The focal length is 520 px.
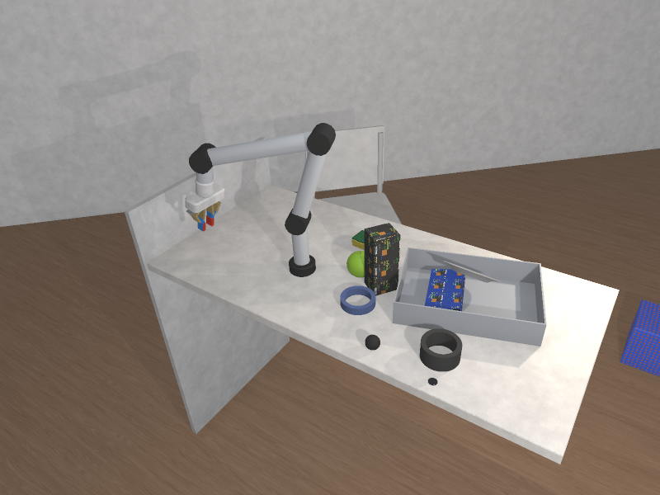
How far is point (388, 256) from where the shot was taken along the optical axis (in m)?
1.43

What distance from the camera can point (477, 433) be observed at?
2130 mm

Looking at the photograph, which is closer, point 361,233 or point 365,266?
point 365,266

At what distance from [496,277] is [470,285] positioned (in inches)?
3.42

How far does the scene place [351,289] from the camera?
1490mm

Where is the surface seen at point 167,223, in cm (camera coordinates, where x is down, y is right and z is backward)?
(-7.8, -53.7, -170.8)

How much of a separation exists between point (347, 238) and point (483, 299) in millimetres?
503

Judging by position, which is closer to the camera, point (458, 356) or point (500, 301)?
point (458, 356)

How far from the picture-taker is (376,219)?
72.75 inches

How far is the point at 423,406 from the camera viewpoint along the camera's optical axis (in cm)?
225.2

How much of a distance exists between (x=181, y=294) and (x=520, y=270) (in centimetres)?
115.4

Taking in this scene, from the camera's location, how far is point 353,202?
282.2 centimetres

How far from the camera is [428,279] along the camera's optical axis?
60.94 inches

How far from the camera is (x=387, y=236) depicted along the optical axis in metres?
1.40

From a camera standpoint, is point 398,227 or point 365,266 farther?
point 398,227

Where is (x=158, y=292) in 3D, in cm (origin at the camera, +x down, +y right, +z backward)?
(15.4, -58.6, -176.4)

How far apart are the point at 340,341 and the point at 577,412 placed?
574 millimetres
